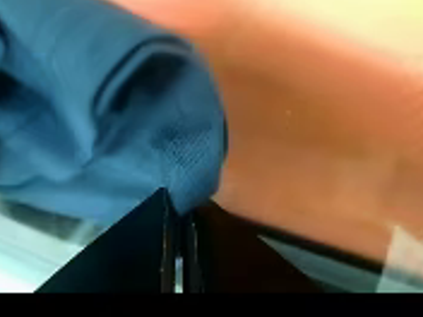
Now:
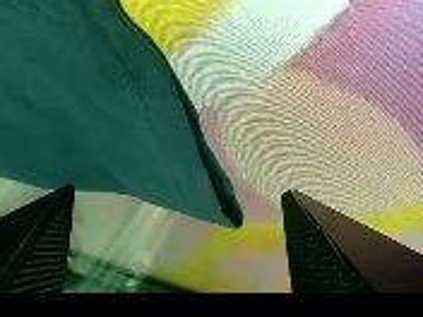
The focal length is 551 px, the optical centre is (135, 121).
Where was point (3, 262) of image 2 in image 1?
on the gripper
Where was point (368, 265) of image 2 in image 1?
on the gripper
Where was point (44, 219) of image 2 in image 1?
on the gripper
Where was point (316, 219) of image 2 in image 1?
on the gripper
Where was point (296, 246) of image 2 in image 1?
on the gripper
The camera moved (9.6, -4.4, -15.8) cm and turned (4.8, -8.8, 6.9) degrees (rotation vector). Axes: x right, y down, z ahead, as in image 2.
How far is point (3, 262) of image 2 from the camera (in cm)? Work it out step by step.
Match in image 1: it moves with the camera, so can't triangulate
Depth ≈ 11.7 cm
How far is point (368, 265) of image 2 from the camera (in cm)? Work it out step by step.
Match in image 1: it moves with the camera, so can't triangulate
Depth ≈ 11.5 cm
